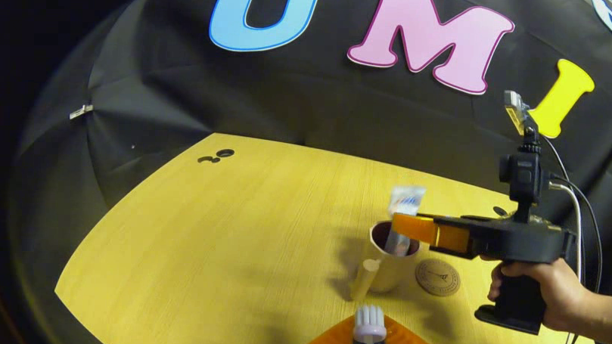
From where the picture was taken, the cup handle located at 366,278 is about 10.0 inches away.
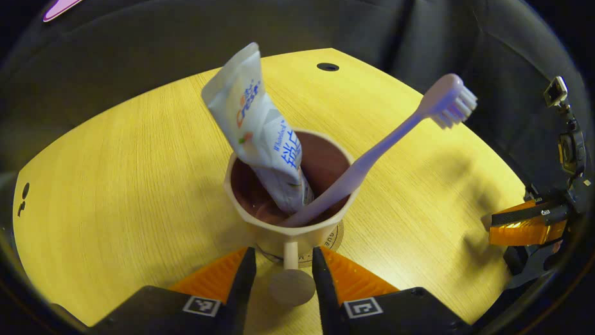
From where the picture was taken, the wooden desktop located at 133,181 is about 7.9 inches away.
